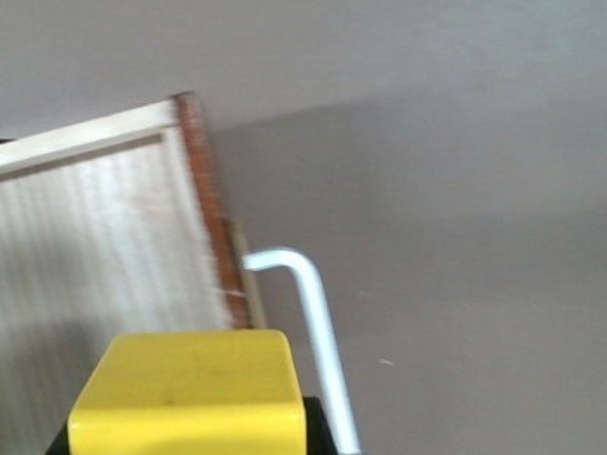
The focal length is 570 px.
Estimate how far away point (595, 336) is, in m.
0.409
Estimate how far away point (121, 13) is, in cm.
40.6
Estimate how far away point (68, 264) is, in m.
0.301
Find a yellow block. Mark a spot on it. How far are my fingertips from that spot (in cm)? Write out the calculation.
Where the fingertips would meet: at (198, 424), depth ≈ 16.4 cm
Yellow block: at (189, 420), depth ≈ 11.7 cm
Forward = object depth − fingertip depth = 11.7 − 16.4 = -4.7 cm
Right of the fingertips ≈ 0.1 cm
Down from the fingertips ≈ -1.8 cm
Total distance = √(forward² + right² + down²) = √((-4.7)² + 0.1² + (-1.8)²) = 5.0 cm
